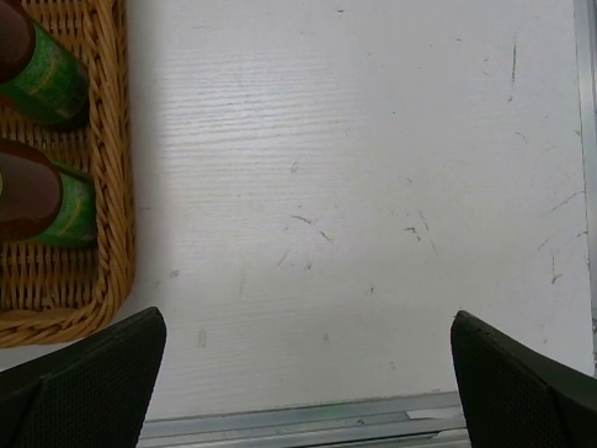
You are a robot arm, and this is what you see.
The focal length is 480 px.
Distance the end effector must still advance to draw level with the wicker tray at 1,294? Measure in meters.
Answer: Looks like 0.113 m.
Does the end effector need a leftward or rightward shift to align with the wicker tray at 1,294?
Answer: Hmm, left.
